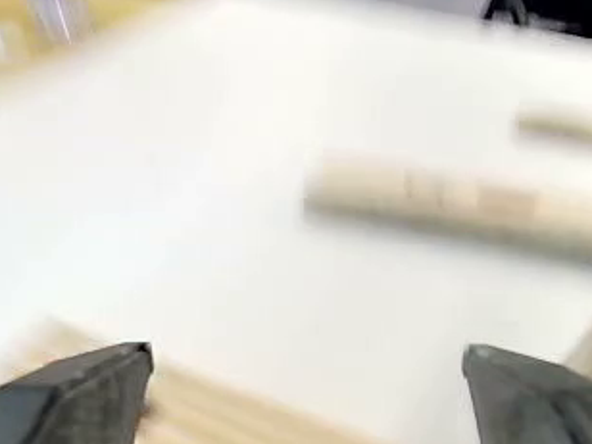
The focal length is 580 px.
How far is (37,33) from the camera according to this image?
0.572 meters

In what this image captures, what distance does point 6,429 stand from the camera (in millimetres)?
63

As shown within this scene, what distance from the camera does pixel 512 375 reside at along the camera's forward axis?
3.15 inches

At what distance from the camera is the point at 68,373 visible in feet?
0.249

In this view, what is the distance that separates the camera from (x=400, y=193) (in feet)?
1.038

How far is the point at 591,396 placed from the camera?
69 mm
